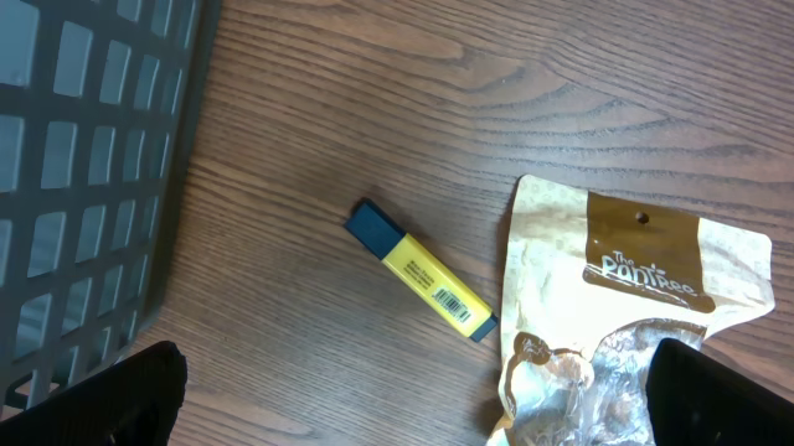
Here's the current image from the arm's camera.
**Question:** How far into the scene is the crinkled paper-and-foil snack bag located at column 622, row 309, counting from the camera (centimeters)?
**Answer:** 22.8 cm

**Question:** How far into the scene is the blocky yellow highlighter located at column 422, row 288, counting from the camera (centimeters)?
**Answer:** 25.5 cm

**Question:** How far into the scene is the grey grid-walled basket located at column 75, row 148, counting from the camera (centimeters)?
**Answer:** 15.4 cm

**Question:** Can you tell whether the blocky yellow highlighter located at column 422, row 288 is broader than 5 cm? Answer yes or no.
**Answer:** no

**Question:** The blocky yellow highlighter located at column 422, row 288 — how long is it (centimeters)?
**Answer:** 11.6 cm

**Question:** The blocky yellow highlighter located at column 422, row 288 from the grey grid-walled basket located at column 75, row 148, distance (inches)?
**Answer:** 7.3 in

